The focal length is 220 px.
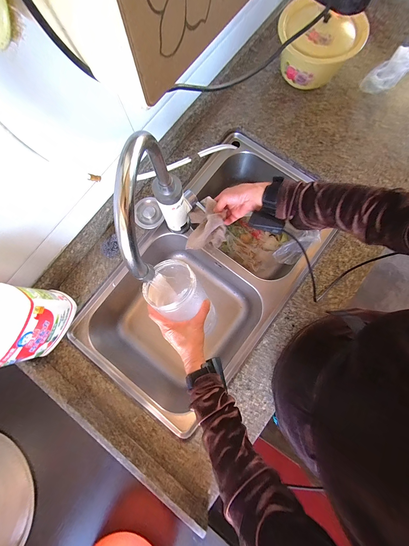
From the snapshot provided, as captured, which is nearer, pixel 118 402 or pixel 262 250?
pixel 118 402

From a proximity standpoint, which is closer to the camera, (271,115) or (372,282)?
(271,115)

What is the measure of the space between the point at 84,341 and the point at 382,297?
151.8 centimetres

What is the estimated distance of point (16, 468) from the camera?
48.1 cm

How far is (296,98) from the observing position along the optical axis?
26.31 inches

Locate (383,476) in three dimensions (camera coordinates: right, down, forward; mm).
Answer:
(142, 162, 176)

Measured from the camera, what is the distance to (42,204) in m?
0.415

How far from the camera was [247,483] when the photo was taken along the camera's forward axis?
0.273 metres

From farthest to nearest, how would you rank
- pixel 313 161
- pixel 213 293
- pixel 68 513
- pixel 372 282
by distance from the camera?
pixel 372 282 → pixel 213 293 → pixel 313 161 → pixel 68 513

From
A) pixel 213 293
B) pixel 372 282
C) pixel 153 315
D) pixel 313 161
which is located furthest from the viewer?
pixel 372 282

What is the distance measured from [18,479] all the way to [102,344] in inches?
12.06

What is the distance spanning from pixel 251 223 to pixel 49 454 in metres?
0.669

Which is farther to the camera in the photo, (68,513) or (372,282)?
(372,282)

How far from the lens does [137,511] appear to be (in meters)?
0.474

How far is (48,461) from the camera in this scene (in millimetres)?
486

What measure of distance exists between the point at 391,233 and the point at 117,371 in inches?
24.15

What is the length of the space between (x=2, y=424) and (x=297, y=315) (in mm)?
722

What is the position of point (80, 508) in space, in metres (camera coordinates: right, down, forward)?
(-0.263, 0.498, 0.469)

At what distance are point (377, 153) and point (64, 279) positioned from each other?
36.02 inches

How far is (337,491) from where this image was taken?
0.196 meters

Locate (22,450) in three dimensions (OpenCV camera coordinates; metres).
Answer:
(-0.402, 0.390, 0.489)

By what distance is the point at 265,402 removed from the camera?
50.2cm

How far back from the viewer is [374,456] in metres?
0.188
